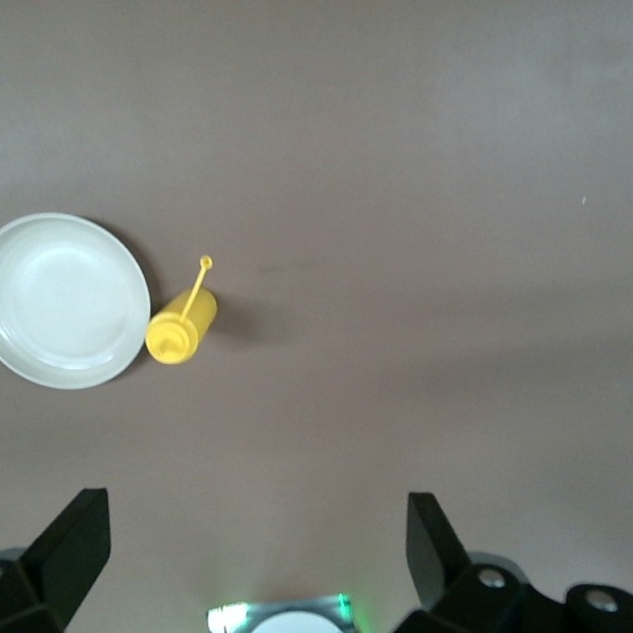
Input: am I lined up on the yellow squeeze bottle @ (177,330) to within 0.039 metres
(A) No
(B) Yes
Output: A
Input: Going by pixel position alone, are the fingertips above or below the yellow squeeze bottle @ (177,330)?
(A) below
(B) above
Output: A
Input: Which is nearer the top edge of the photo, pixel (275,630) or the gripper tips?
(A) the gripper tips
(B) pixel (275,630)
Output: A
